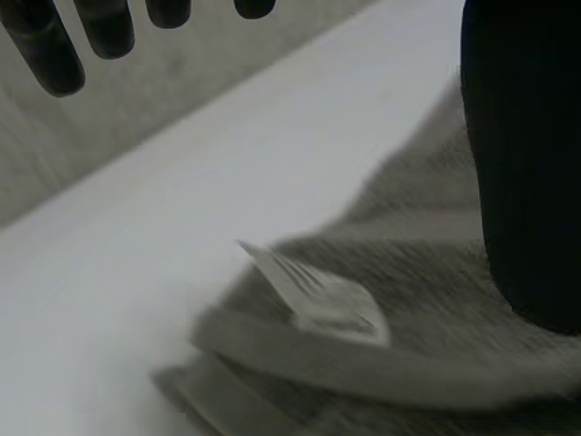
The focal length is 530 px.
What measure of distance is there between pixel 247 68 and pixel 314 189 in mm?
432

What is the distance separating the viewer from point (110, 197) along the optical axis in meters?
0.54

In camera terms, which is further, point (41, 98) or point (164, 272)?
point (41, 98)

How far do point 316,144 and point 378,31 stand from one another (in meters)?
0.33

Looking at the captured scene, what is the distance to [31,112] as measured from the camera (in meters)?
0.60

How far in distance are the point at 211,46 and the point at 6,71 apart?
0.27 m

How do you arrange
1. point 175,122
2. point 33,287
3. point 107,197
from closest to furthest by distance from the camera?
point 33,287 → point 107,197 → point 175,122

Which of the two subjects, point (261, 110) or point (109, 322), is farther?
point (261, 110)

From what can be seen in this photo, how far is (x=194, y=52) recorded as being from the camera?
71.3 cm

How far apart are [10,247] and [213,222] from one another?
0.26m

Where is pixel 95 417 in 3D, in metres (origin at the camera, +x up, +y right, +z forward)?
(-0.097, -0.094, 0.253)

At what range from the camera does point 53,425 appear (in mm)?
256

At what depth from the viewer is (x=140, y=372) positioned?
27.5cm

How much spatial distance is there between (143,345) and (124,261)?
113mm

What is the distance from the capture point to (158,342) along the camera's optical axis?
292 mm

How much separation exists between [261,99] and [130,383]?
434 mm

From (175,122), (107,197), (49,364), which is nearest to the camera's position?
(49,364)

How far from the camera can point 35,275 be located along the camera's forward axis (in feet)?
1.40

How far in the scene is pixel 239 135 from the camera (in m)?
0.55

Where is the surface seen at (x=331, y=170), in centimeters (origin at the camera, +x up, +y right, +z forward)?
(3.6, 3.1, 40.4)

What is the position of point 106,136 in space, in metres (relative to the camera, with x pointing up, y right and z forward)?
(0.101, -0.228, 0.654)

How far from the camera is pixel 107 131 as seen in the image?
653 millimetres

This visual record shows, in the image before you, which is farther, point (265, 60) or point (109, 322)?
point (265, 60)
